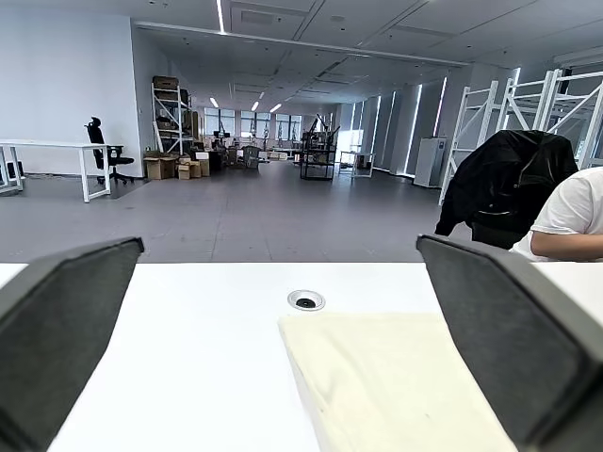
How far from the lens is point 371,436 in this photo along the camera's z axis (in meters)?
0.262

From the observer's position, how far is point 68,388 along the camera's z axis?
64 mm

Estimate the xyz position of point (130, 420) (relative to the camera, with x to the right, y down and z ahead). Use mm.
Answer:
(-153, 164, 258)

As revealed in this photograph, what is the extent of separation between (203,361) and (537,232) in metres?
1.159

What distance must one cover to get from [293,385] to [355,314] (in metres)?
0.183

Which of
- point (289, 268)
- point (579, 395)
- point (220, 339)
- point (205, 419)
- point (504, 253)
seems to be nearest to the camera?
point (579, 395)

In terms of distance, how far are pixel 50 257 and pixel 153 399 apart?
27.8cm

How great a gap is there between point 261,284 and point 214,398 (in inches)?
10.39

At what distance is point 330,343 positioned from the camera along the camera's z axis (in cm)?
38.9

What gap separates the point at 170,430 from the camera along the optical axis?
0.827 feet

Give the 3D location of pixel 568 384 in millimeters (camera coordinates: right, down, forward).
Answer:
(44, 24, 46)

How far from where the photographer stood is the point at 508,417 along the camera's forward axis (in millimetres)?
58

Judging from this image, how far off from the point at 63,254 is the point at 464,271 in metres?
0.097

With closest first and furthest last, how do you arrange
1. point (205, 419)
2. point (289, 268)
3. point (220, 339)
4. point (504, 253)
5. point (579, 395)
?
point (579, 395)
point (504, 253)
point (205, 419)
point (220, 339)
point (289, 268)

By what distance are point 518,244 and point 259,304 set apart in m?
1.090

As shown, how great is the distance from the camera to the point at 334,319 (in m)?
0.446

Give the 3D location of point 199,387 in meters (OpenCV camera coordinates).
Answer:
(-0.106, 0.155, 0.300)

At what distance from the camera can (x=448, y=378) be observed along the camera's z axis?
1.129ft

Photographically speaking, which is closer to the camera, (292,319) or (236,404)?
(236,404)

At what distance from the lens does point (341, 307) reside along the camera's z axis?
48.4 cm

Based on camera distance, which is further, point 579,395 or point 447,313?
point 447,313

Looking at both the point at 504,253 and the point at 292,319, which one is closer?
the point at 504,253

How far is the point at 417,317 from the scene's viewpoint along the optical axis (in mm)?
473
